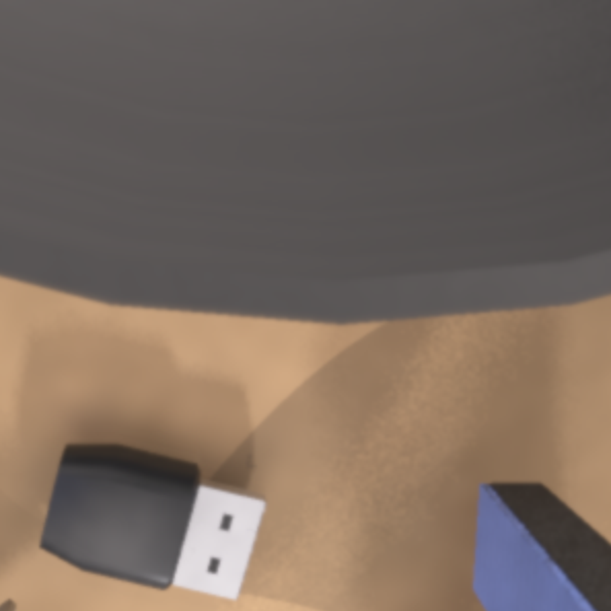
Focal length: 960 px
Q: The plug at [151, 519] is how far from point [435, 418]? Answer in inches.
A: 1.5 in.
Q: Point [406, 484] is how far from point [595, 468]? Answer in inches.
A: 1.0 in.
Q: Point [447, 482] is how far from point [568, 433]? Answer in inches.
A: 0.7 in.
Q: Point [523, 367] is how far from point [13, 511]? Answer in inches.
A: 2.7 in.
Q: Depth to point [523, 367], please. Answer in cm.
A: 12.7 cm.
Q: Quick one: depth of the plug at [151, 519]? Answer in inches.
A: 4.6 in.
